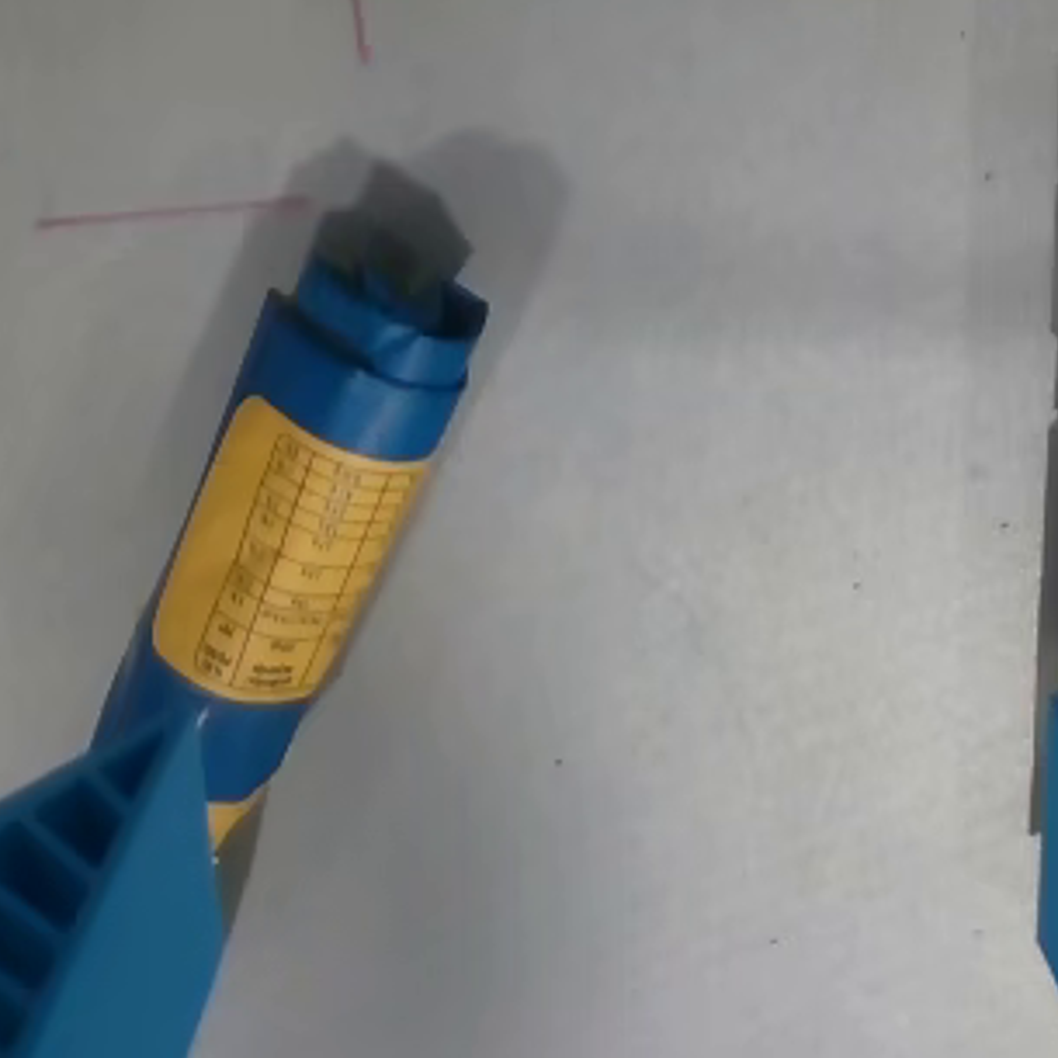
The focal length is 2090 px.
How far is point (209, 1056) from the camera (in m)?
0.427
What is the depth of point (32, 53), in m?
0.339
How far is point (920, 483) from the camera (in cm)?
37.4
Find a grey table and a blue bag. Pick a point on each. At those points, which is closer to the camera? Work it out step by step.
Grey table: at (702, 504), depth ≈ 37.5 cm
Blue bag: at (303, 522), depth ≈ 33.9 cm
Comparison: 33.9 < 37.5
Answer: blue bag
